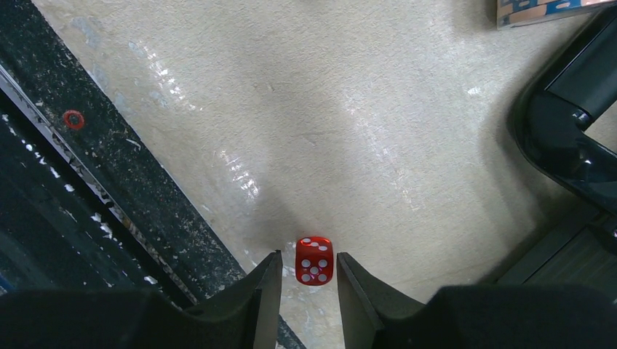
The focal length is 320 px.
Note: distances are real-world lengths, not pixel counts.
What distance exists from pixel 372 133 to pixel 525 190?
0.082 m

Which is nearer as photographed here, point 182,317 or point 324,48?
point 182,317

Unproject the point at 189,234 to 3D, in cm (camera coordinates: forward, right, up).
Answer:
(17.1, -6.8, -3.1)

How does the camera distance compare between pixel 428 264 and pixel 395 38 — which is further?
pixel 428 264

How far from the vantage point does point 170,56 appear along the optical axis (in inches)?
5.27

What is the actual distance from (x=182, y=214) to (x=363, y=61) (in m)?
0.120

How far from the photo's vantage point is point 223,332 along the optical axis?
4.5 centimetres

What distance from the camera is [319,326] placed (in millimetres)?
175

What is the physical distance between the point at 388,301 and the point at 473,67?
11.1cm

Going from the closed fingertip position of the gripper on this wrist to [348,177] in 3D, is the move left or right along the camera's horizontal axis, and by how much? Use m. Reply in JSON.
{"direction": "right", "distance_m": 0.019}

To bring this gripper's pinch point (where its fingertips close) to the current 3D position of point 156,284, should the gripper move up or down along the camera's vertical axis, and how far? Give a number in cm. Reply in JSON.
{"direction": "down", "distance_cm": 2.0}

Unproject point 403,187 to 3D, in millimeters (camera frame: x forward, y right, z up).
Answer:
(153, 43, -5)

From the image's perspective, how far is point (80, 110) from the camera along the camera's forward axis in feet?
0.479

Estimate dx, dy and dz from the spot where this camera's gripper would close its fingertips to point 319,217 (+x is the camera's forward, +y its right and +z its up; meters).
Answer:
(0.010, 0.005, 0.017)

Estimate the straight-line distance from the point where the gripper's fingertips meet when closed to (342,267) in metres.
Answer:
0.033

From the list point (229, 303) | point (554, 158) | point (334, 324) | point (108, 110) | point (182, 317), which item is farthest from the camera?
point (334, 324)

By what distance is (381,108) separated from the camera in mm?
142

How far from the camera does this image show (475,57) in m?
0.136

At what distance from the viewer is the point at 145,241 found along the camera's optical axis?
164 mm

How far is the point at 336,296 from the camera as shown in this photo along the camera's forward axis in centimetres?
17.0

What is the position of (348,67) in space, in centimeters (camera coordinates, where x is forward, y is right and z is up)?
(13.6, 1.5, 4.8)

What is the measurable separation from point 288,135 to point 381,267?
8.4 centimetres

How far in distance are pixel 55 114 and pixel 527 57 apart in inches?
8.46

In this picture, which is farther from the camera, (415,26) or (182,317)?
(415,26)

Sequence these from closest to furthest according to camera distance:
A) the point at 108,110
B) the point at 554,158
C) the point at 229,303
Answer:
the point at 229,303 → the point at 554,158 → the point at 108,110

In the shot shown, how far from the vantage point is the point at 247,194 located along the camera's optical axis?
0.152m

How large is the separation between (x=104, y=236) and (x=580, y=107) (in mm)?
217
